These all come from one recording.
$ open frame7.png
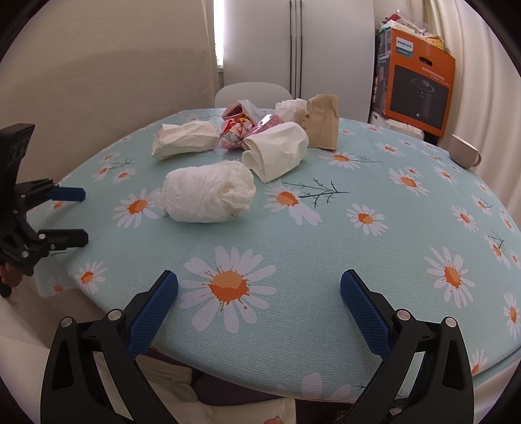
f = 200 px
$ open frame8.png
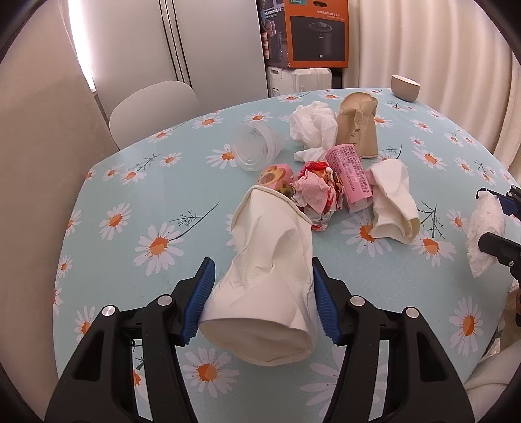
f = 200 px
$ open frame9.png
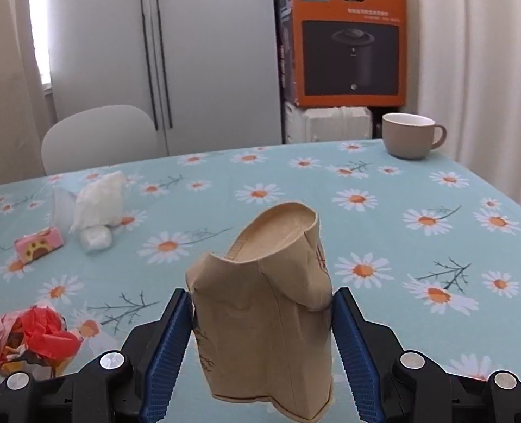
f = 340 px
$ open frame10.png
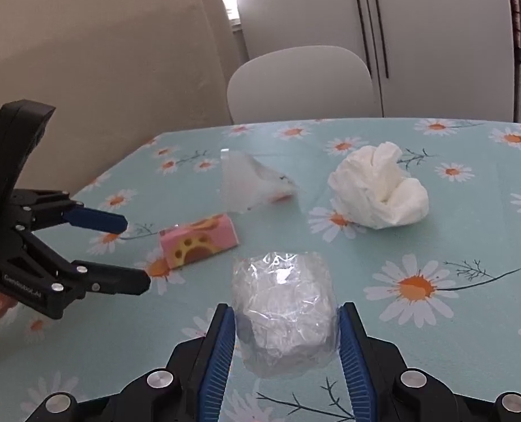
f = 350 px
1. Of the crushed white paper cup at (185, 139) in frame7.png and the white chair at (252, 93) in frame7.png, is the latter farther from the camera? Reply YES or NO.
YES.
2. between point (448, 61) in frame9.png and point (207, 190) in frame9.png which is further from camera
Point (448, 61) in frame9.png.
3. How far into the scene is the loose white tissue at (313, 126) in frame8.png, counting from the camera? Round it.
9 inches.
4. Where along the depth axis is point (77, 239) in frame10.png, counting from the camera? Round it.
15 inches.
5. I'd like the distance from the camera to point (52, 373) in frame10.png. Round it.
8 inches.
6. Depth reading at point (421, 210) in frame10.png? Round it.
9 inches.
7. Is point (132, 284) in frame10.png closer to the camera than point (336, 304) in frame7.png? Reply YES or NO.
NO.
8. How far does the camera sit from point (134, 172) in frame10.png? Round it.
20 inches.
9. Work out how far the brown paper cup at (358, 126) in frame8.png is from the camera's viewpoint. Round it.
8 inches.
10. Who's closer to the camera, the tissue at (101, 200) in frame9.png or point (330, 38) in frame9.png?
The tissue at (101, 200) in frame9.png.
